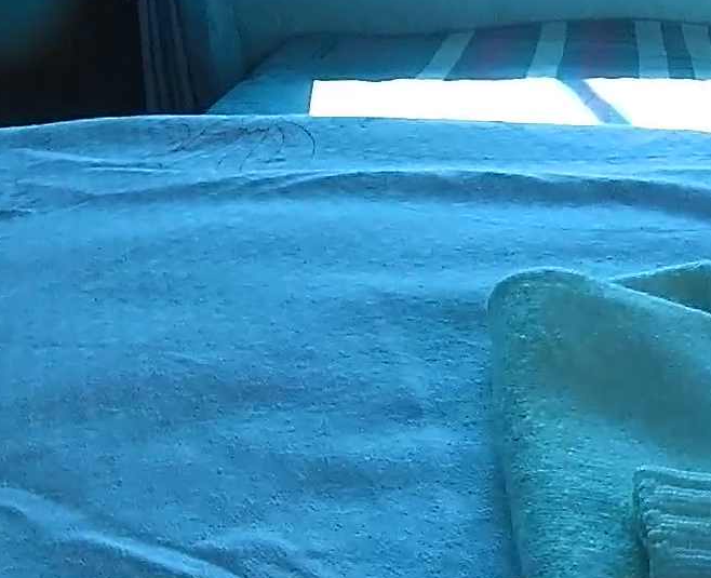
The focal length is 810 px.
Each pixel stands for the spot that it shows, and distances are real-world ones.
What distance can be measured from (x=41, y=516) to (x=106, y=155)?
268mm

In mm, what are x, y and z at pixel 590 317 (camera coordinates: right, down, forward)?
(60, 7, 202)

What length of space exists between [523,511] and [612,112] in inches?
46.06

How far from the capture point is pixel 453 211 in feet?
0.999

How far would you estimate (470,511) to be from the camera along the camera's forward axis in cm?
18.0

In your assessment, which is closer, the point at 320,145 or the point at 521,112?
the point at 320,145

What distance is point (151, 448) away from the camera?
0.214 m

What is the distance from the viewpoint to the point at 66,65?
2.093m

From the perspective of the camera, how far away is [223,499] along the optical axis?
19.5 cm

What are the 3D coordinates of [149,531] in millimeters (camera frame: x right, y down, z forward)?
(-52, 57, 189)

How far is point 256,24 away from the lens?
1938 millimetres

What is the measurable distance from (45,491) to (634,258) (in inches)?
7.79

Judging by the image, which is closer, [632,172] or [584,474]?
[584,474]

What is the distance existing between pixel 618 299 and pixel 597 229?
0.077 metres

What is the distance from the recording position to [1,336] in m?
0.278

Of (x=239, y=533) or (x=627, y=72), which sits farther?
(x=627, y=72)

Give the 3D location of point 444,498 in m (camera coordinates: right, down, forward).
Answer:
(0.020, 0.049, 0.184)

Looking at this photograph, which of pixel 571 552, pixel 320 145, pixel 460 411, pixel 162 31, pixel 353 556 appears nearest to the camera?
pixel 571 552

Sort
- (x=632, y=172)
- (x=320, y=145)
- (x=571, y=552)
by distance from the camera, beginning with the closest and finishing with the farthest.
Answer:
1. (x=571, y=552)
2. (x=632, y=172)
3. (x=320, y=145)

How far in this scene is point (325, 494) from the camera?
191mm

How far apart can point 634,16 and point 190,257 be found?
5.507 feet

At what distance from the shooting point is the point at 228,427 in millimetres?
217

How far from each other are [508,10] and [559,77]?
1.440 ft
